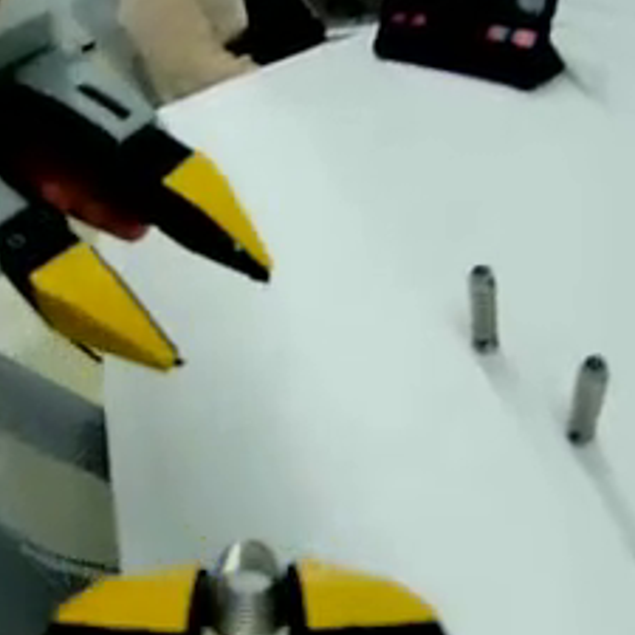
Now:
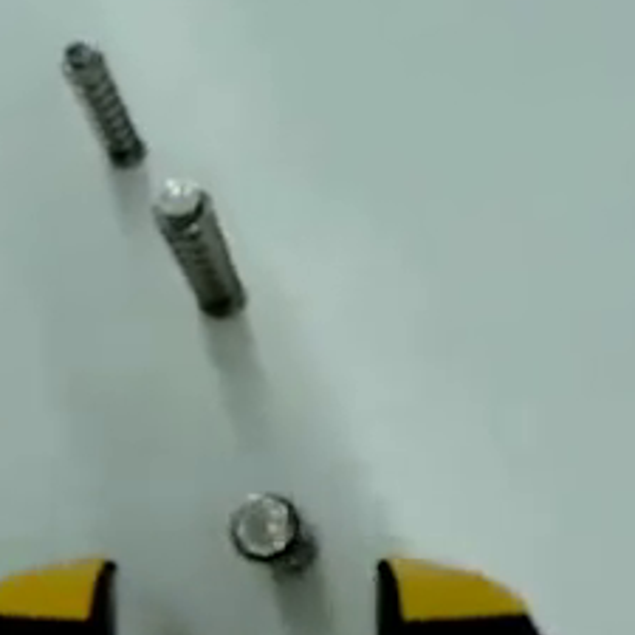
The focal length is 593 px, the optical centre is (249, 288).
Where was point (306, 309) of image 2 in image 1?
[628, 436]
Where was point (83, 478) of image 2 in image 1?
[507, 560]
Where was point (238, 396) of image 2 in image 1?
[600, 493]
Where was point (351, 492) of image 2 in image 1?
out of view
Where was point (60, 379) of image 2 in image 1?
[476, 498]
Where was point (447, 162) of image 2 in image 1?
out of view
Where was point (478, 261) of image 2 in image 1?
out of view
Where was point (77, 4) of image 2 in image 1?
[386, 223]
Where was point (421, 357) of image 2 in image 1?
out of view
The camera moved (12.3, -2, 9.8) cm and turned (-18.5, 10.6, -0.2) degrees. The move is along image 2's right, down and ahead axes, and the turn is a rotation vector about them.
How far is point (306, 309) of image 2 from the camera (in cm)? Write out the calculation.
In image 1: (628, 436)
Lens distortion: too large to triangulate
Estimated depth ≈ 19.3 cm
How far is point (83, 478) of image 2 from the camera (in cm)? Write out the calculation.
In image 1: (507, 560)
Lens distortion: too large to triangulate
Estimated depth ≈ 17.8 cm
